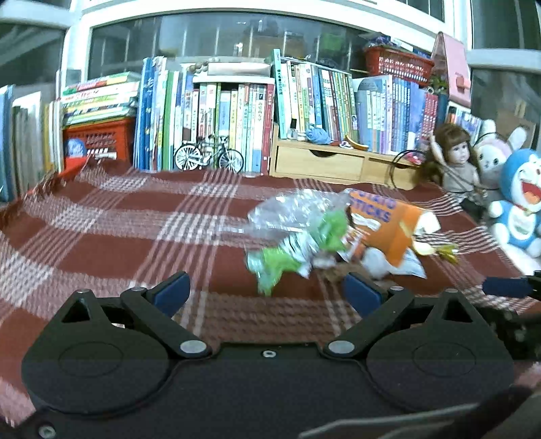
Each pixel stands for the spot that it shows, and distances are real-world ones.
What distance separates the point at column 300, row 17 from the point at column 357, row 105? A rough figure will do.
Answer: roughly 373 mm
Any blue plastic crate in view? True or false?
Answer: false
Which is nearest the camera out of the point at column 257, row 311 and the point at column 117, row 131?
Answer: The point at column 257, row 311 is nearer.
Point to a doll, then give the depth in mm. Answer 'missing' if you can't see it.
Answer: column 456, row 159, 514 mm
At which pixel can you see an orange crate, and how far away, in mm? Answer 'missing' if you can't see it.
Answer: column 98, row 142, 524 mm
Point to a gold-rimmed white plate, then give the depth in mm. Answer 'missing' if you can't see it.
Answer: missing
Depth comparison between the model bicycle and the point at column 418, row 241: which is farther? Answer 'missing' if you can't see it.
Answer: The model bicycle is the farther one.
